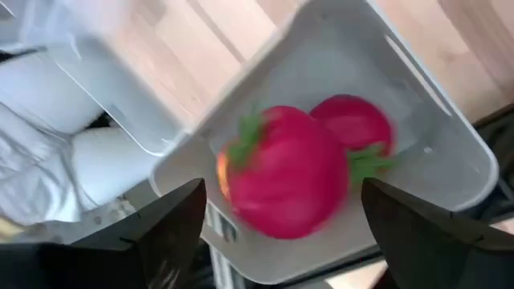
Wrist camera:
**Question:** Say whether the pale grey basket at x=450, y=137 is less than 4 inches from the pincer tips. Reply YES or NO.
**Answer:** NO

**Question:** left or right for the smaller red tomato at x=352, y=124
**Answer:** With respect to the fingers, the smaller red tomato at x=352, y=124 is located on the right.

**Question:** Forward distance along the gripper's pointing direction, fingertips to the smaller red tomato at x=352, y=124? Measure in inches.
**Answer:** The along-axis distance from the fingertips to the smaller red tomato at x=352, y=124 works out to 3.2 inches.

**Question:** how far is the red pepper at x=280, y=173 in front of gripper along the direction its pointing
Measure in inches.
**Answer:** To be level with the red pepper at x=280, y=173, the gripper must still advance 1.5 inches.

